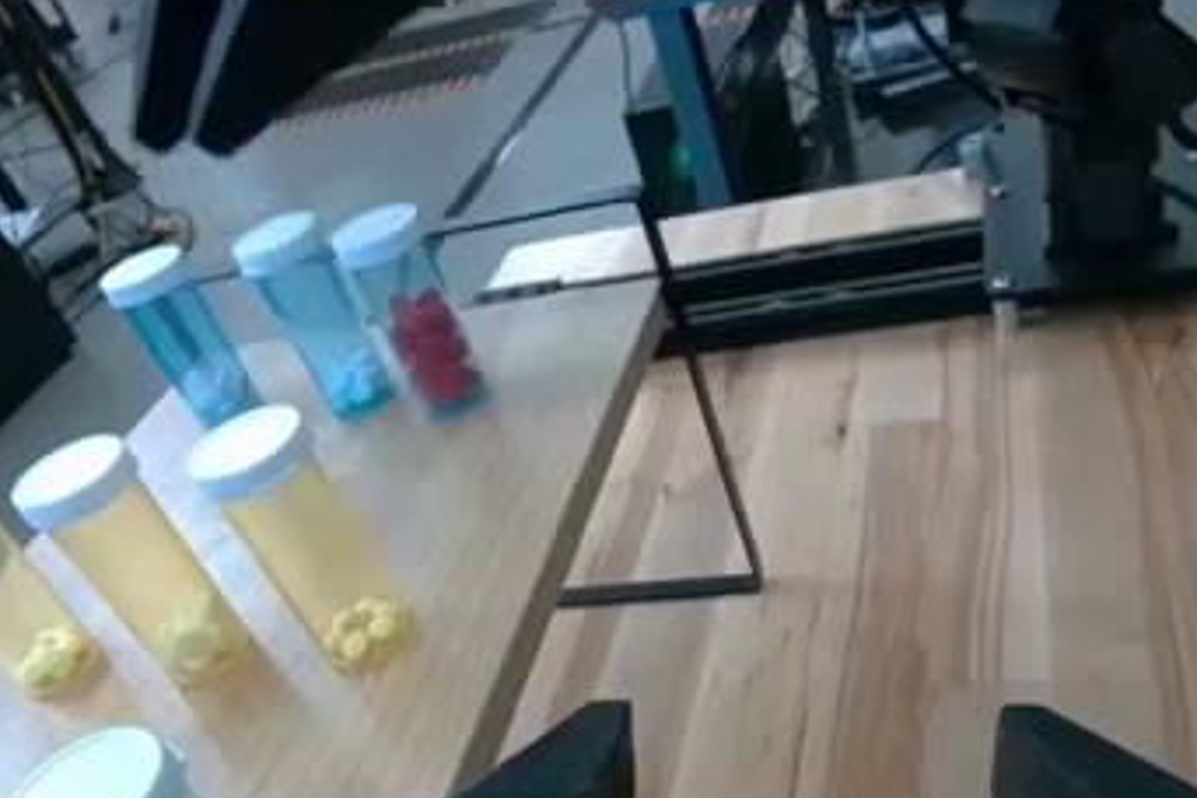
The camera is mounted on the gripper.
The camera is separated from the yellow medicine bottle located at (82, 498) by 25.0 cm.
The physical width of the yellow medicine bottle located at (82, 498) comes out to 2.3 cm.
